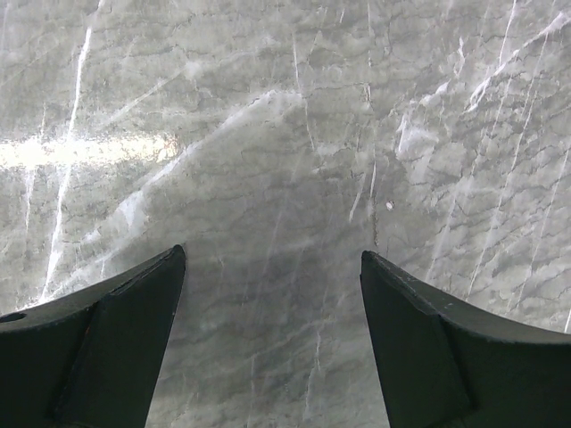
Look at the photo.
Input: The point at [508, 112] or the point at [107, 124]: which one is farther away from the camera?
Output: The point at [508, 112]
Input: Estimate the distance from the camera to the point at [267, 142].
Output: About 15.8 centimeters
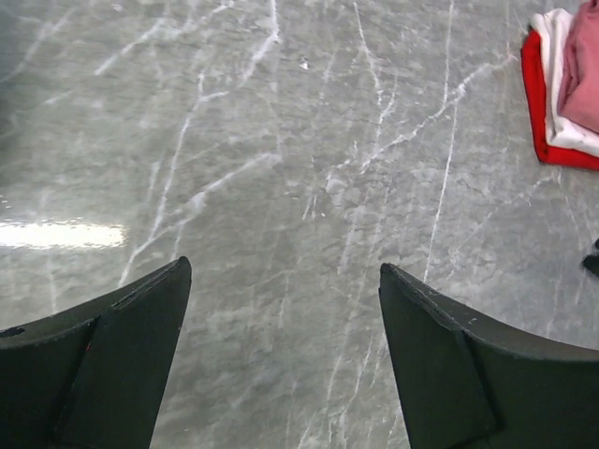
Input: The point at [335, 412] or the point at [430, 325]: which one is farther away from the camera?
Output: The point at [335, 412]
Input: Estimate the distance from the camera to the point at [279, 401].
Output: About 31.4 centimeters
